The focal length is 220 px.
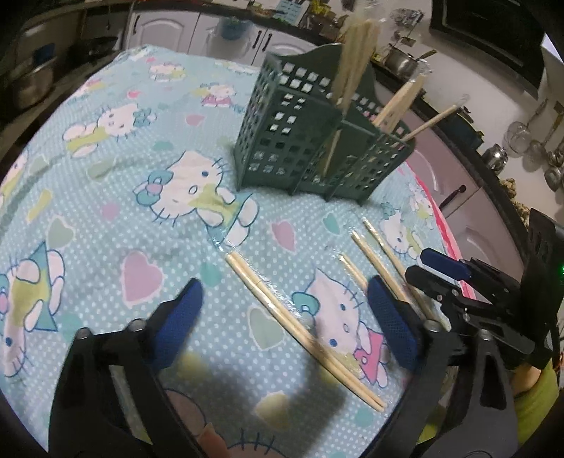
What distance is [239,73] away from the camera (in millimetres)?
424

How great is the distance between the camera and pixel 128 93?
23.0 centimetres

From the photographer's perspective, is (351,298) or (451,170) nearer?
(351,298)

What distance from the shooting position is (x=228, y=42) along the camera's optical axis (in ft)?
2.970

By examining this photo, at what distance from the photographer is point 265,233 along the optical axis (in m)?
0.186

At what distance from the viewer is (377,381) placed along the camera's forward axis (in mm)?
139

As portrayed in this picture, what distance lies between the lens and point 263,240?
7.11 inches

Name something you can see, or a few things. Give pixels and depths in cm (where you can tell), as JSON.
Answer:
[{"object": "dark green slotted utensil holder", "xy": [310, 140], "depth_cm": 18.2}, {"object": "yellow-green sleeve", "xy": [532, 398]}]

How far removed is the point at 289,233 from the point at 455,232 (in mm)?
548

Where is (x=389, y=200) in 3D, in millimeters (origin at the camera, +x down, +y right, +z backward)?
(-38, 174, -320)

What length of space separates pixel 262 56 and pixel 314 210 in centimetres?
129.1

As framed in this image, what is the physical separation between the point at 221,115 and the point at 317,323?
28.5cm

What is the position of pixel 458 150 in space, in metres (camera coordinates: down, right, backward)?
(-0.210, 0.505, -0.440)

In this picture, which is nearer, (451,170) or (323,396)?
(323,396)

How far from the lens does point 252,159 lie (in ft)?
0.616

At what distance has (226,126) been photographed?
0.262 metres

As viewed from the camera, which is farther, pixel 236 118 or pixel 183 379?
pixel 236 118

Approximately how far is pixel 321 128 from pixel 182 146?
0.480ft
